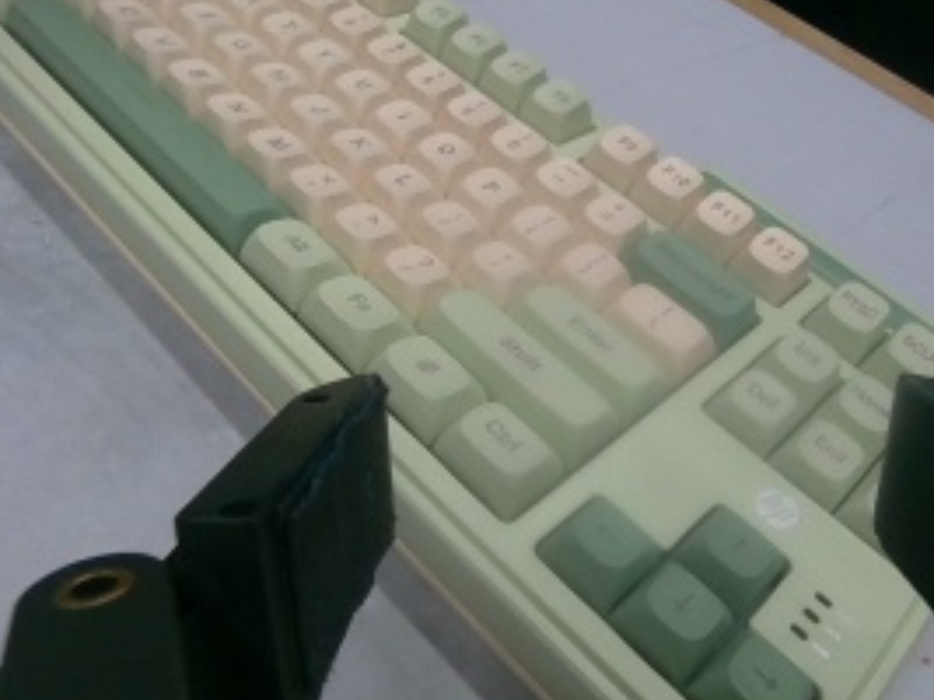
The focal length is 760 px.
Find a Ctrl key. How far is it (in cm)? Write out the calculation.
Location: (491, 446)
Opposite edges: (462, 420), (536, 494)
Apparent span = √((536 − 462)² + (494 − 420)²) = 105 px
Actual span ≈ 2.1 cm
Depth = focal length × actual span ÷ apparent span = 760 × 2.1 ÷ 105 = 15.2 cm
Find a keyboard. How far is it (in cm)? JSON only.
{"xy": [379, 197], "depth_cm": 19.9}
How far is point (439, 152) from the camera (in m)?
0.212
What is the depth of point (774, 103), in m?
0.370
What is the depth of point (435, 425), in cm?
15.8
